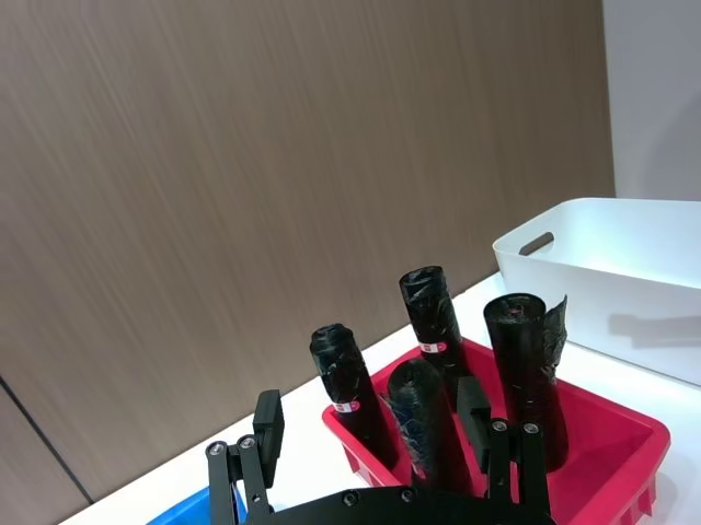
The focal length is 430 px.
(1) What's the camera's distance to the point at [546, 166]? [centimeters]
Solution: Roughly 76.1 cm
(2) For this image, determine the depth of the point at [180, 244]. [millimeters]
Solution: Roughly 504 mm
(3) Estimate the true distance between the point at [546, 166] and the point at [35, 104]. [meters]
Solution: Roughly 0.738 m
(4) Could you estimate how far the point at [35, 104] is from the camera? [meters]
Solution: Roughly 0.419 m
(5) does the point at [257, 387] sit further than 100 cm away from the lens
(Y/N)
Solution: N
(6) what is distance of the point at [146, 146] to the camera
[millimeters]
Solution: Roughly 469 mm
